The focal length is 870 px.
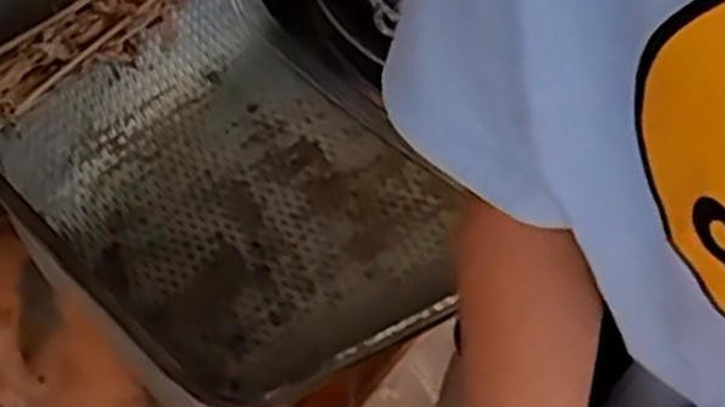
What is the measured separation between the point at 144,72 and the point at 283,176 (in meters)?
0.213

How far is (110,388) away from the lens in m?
0.886

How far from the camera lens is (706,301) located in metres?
0.347

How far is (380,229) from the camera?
1026 mm

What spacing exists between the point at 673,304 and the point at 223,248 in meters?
0.683

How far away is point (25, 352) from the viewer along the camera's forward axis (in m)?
0.877

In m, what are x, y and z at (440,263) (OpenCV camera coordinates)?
(0.082, 0.066, 1.005)

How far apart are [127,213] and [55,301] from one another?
136 millimetres

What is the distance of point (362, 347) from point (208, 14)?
53.7 centimetres

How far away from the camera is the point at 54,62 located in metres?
0.860

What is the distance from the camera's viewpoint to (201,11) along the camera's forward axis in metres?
1.098

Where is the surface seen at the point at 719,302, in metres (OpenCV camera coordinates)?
(0.124, 0.034, 0.338)

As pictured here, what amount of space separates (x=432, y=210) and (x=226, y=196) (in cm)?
24.2

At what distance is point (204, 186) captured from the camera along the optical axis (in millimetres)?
1034

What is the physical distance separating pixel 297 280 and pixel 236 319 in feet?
0.274

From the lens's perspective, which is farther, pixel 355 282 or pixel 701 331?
pixel 355 282

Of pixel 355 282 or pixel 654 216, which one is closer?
pixel 654 216

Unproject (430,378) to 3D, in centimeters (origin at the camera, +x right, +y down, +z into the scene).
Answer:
(10.1, 27.6, 144.0)

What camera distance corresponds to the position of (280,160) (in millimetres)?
1076

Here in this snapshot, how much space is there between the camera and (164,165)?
1.036 metres
